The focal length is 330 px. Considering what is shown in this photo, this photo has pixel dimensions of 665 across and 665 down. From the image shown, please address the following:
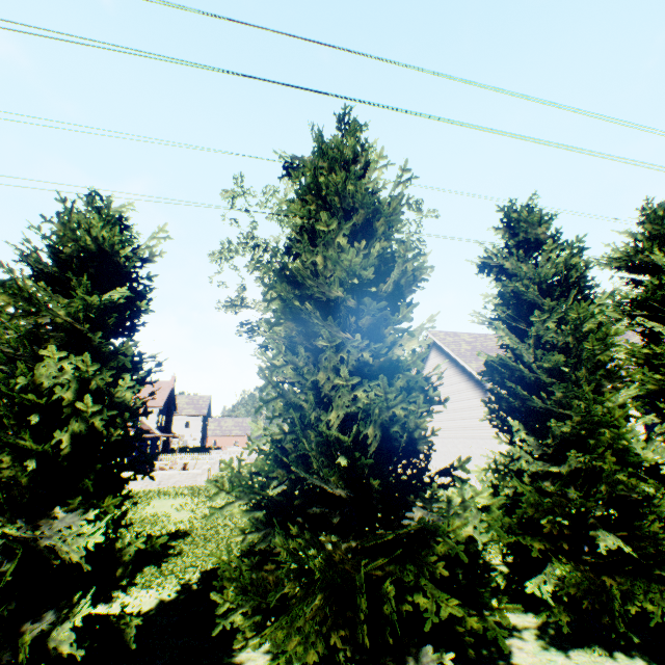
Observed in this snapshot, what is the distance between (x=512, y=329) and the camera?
31.0 feet

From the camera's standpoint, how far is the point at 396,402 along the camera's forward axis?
533cm

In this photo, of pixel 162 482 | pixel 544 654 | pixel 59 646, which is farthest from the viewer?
pixel 162 482

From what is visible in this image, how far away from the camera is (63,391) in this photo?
5.00 meters

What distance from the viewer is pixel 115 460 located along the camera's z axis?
651cm

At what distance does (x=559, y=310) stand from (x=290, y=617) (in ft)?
27.3

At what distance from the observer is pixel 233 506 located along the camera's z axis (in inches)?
232

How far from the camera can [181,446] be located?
61.9 m

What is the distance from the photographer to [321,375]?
237 inches

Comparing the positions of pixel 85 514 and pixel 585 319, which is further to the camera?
pixel 585 319

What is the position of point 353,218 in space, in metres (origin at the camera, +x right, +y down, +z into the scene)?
(0.46, -2.45, 7.16)

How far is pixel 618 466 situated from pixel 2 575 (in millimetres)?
10549

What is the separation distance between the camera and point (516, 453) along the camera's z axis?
24.4 ft

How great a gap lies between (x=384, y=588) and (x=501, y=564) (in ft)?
28.5

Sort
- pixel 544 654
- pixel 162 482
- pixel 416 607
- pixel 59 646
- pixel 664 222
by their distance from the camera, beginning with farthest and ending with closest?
1. pixel 162 482
2. pixel 664 222
3. pixel 544 654
4. pixel 416 607
5. pixel 59 646

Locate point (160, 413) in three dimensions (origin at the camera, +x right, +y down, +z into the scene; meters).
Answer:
(-24.44, 11.44, 47.25)

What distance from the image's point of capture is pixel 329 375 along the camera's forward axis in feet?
20.5

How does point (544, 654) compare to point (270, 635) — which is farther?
point (544, 654)

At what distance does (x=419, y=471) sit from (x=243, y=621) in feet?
13.8

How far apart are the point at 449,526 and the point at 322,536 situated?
216 centimetres

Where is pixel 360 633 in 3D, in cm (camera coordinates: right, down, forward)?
(38, 412, 455)

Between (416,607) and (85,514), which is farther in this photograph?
(416,607)

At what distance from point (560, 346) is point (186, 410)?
6752 cm
